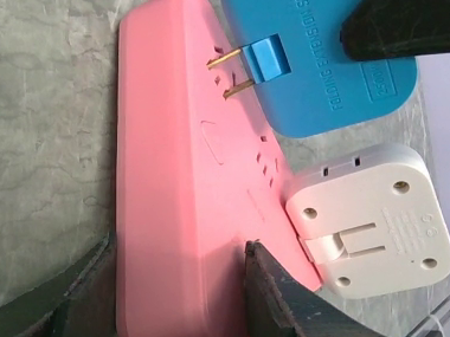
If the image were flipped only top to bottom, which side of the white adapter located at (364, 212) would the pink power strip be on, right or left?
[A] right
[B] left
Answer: B
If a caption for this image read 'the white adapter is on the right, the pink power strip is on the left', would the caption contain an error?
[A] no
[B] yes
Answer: A
